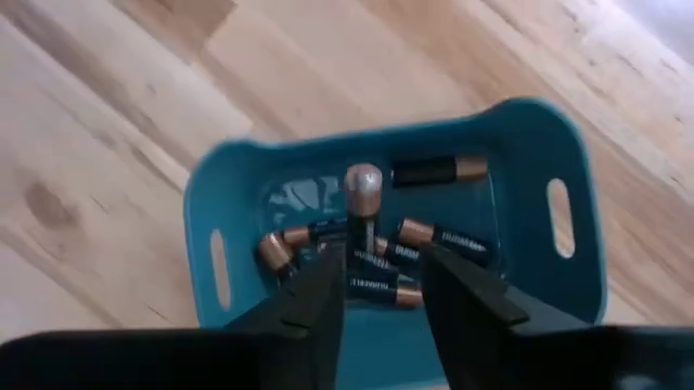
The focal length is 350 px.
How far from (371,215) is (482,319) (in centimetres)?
10.7

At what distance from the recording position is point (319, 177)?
0.627ft

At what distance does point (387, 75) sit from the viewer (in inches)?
7.61

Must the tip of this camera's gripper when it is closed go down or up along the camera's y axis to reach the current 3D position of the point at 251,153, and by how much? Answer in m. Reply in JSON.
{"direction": "up", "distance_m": 0.037}

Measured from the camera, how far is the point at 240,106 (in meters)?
0.193

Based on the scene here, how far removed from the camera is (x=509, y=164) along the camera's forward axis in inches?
7.25

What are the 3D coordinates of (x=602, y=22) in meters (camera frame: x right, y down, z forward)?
(0.138, -0.097, 0.193)

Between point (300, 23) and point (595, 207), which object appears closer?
point (595, 207)

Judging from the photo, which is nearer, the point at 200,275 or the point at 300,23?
the point at 200,275

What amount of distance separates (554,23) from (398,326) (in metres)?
0.188

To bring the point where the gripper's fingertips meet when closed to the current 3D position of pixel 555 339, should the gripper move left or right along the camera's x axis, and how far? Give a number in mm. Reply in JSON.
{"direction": "right", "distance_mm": 17}

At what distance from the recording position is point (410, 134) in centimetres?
16.0

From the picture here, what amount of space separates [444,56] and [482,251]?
0.352ft

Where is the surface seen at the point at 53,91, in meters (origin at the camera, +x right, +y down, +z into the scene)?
(-0.166, -0.058, 0.193)

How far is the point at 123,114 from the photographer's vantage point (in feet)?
0.634

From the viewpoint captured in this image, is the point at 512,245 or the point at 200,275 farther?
the point at 512,245

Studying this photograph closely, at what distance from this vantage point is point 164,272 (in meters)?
0.193

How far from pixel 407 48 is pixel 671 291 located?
0.655 feet

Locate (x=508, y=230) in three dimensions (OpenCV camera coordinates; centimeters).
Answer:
(8.2, 1.8, 18.6)

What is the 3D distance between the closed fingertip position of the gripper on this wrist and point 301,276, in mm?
38

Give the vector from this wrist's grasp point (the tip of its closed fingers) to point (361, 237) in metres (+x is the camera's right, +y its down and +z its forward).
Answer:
(-0.006, 0.003, 0.070)

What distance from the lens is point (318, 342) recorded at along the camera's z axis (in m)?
0.061

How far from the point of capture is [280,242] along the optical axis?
18.8 cm

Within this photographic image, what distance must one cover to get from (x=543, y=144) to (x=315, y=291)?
0.129m

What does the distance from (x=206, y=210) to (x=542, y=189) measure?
0.487 ft
